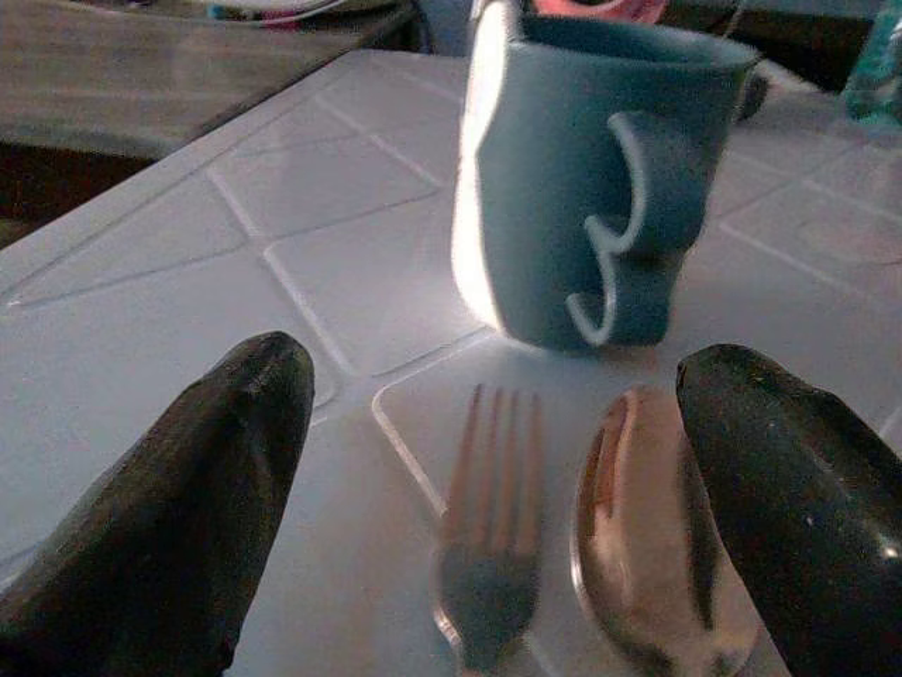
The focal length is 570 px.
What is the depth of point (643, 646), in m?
0.098
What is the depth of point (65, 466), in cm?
12.5
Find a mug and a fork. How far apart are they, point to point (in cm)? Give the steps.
Mug: pixel (596, 120), depth: about 13.6 cm
Fork: pixel (486, 560), depth: about 11.4 cm
Difference in the image plane: about 10.0 cm
Depth difference = 13.6 - 11.4 = 2.2 cm
Distance = sqrt(difference in the image plane^2 + depth difference^2) = sqrt(10.0^2 + 2.2^2) = 10.2 cm
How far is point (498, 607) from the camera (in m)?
0.107
